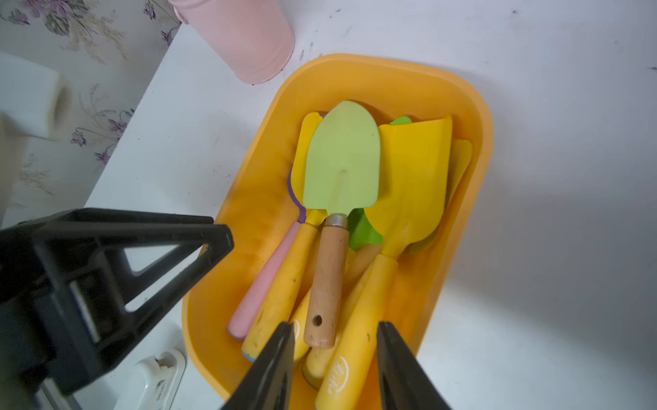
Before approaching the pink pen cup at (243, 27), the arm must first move 3.6 in left and 5.3 in up.
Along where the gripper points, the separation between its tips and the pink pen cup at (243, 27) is 9.1 in.
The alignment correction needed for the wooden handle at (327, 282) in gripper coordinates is 0.1 in left and 1.3 in down.
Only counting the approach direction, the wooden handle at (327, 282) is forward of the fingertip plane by 2.4 in.
